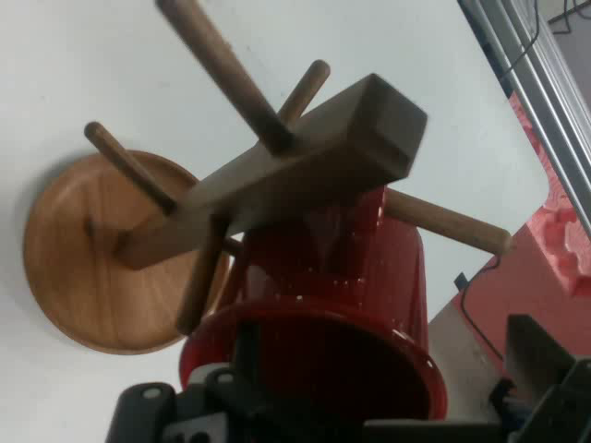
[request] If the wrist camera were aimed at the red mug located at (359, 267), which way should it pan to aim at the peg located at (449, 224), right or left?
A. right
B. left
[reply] A. right
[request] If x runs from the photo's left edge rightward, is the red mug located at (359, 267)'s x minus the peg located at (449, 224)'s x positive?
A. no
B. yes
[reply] A. no
